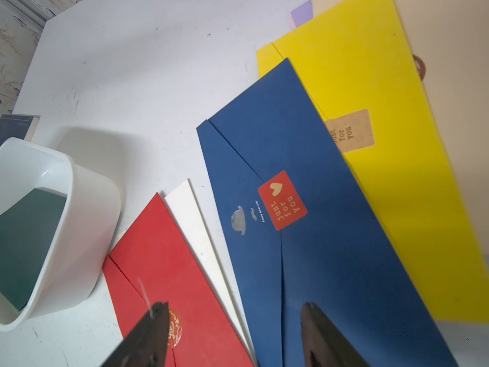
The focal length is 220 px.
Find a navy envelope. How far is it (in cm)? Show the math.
Location: (327, 261)
Endpoints: (238, 286), (372, 212)
Size in the image = sqrt((372 - 238)**2 + (286 - 212)**2) = 153 px
Real size ~ 10.8 cm
Depth = focal length * real size / size in the image = 220 * 10.8 / 153 = 15.5 cm
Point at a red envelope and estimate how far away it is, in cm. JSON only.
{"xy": [152, 257], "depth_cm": 22.3}
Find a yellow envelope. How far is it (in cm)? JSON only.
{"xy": [349, 55], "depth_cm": 17.3}
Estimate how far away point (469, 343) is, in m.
0.117
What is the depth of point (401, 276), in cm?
12.9
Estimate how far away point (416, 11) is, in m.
0.167
